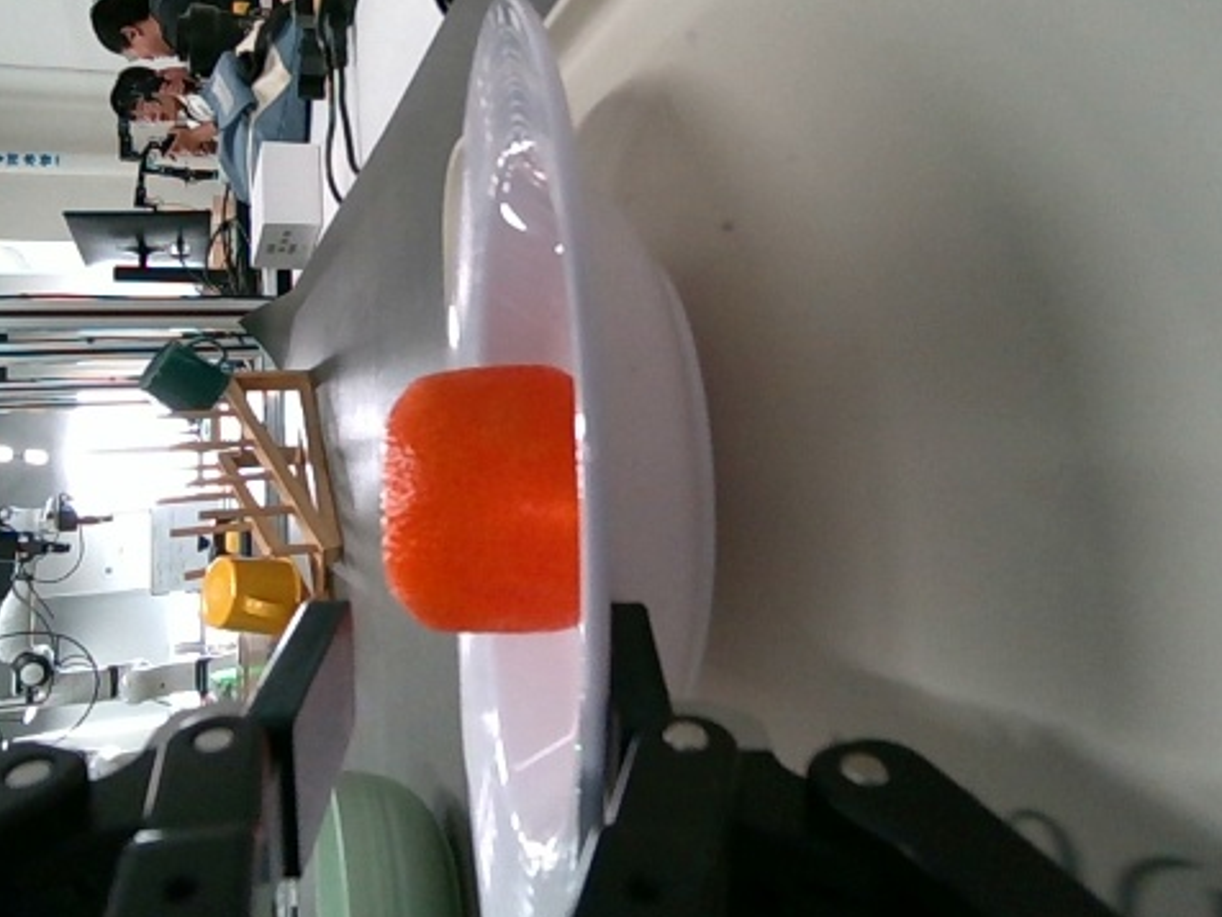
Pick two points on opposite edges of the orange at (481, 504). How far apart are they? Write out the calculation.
Real size ≈ 5.7 cm
Edges: (481, 368), (481, 630)
Apparent size = 630 - 368 = 262 px
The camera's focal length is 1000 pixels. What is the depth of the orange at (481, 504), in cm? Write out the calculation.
Depth = focal length · real size / apparent size = 1000 · 5.7 / 262 = 21.8 cm
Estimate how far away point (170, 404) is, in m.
1.05
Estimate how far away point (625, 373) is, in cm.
17.5
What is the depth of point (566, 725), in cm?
24.4
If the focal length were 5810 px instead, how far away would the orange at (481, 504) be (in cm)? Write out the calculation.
Depth = focal length · real size / apparent size = 5810 · 5.7 / 262 = 126.4 cm
